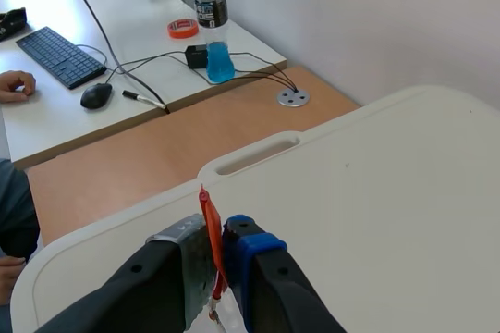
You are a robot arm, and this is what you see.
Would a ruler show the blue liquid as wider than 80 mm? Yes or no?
no

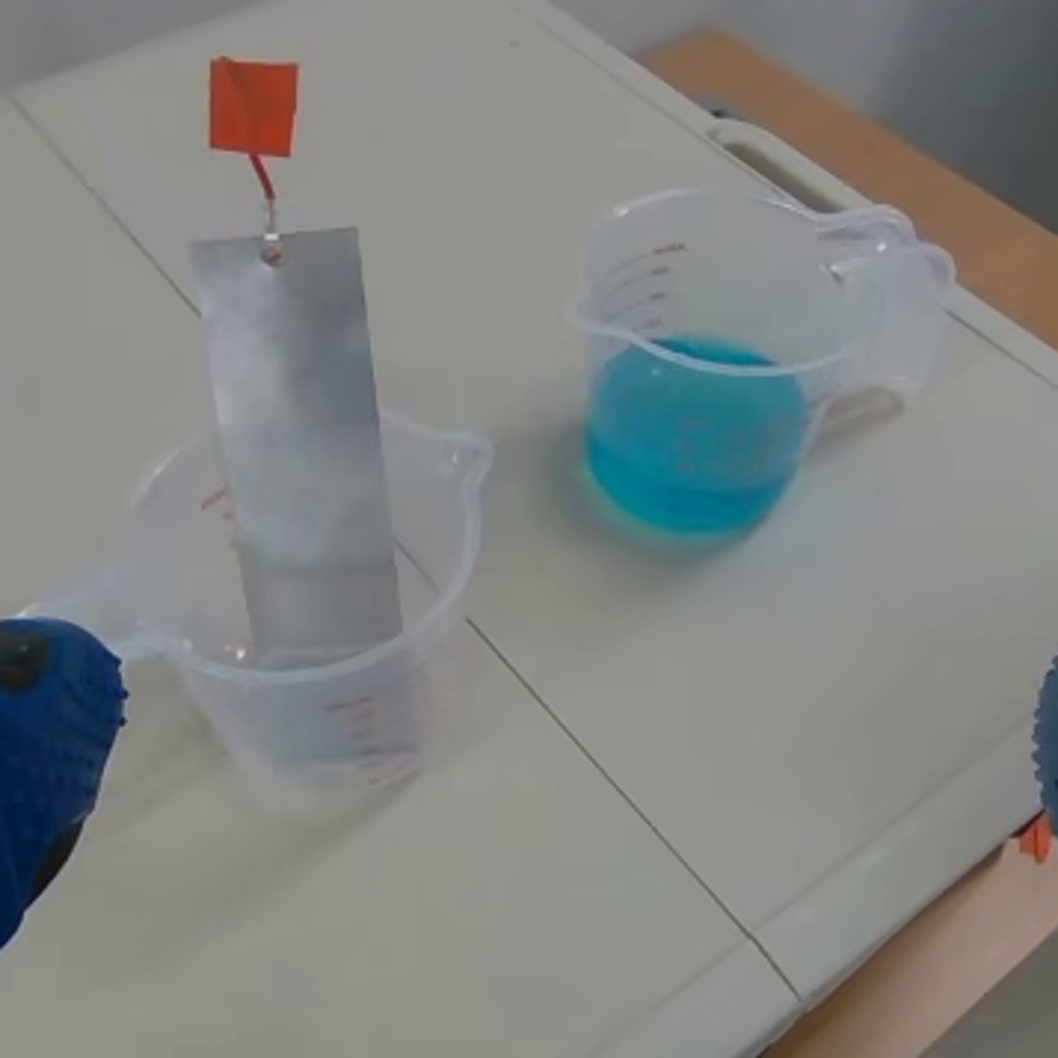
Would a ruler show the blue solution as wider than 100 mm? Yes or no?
no

